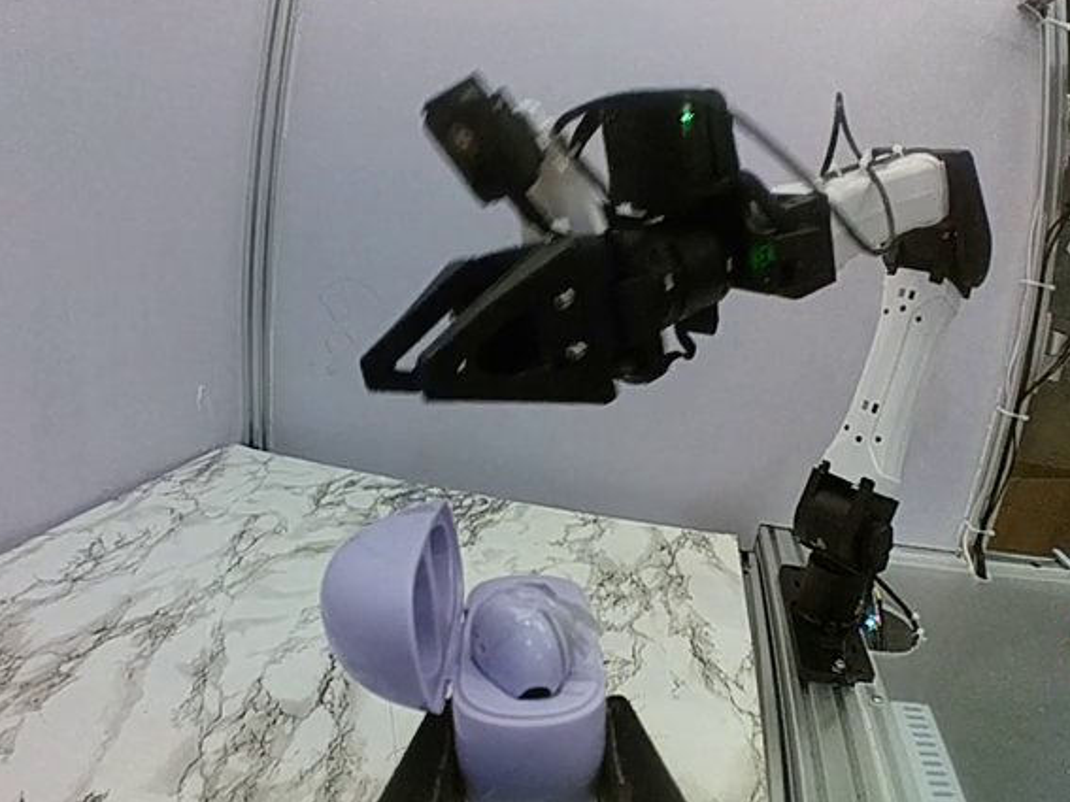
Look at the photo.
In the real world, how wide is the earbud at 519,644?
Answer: 12 mm
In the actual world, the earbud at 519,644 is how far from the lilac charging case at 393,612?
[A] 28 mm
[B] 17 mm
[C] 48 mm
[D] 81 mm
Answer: [B]
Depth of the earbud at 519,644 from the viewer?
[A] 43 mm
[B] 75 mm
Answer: [B]
